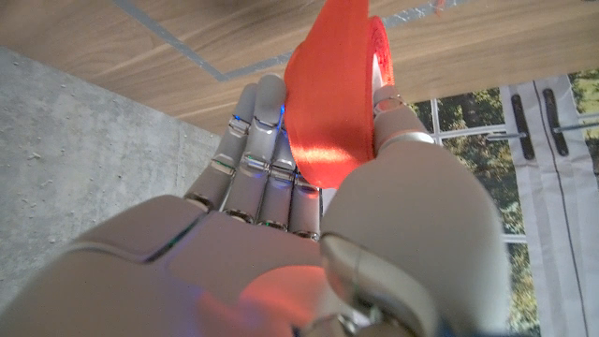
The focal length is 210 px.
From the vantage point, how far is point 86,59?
1.042 ft

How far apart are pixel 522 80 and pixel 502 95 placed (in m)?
0.04

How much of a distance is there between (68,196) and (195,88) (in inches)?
10.42

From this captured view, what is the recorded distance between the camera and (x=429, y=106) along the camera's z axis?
476 millimetres

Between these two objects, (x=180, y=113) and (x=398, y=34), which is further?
(x=180, y=113)

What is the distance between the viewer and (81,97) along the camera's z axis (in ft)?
1.20

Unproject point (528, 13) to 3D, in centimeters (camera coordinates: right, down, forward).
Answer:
(28.4, -18.9, 26.3)

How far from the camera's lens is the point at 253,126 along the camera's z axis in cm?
11.0

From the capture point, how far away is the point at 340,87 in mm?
89

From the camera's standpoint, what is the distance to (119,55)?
0.31 meters

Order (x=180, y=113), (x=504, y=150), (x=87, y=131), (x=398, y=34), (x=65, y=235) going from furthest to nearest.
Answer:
(x=180, y=113) > (x=504, y=150) > (x=87, y=131) > (x=65, y=235) > (x=398, y=34)

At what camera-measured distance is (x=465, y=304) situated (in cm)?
4.0

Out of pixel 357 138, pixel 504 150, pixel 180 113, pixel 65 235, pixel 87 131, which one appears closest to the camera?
pixel 357 138

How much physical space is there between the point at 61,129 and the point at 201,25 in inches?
11.68

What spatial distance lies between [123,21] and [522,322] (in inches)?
29.36

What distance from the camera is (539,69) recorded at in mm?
375

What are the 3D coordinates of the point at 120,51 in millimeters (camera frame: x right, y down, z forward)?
(-268, -168, 305)

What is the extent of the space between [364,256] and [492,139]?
531 millimetres

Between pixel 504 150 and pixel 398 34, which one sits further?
pixel 504 150

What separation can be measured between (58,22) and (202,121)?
0.30 metres

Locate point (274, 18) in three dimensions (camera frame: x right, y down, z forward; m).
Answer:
(-0.036, -0.180, 0.258)

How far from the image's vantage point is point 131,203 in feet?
1.40

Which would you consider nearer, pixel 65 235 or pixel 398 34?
pixel 398 34
